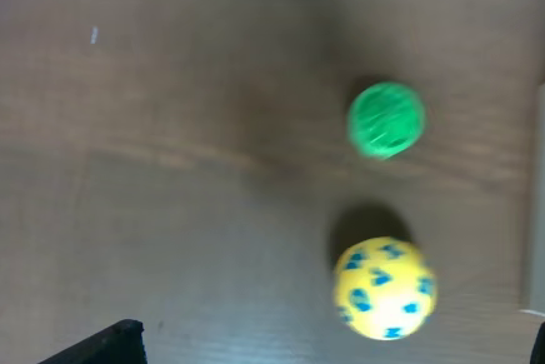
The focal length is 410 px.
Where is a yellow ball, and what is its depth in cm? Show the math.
Location: (384, 274)
Edge pixels: (385, 238), (385, 339)
Span in pixels = 339 − 238 = 101 px
Physical span ≈ 6.2 cm
Depth = focal length × physical span ÷ span in pixels = 410 × 6.2 ÷ 101 = 25.2 cm
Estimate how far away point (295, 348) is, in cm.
29.3
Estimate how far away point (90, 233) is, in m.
0.29
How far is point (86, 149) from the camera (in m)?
0.29
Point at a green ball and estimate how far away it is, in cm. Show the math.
Location: (386, 110)
Edge pixels: (386, 83), (386, 158)
Span in pixels = 158 − 83 = 75 px
Physical span ≈ 5.5 cm
Depth = focal length × physical span ÷ span in pixels = 410 × 5.5 ÷ 75 = 30.1 cm
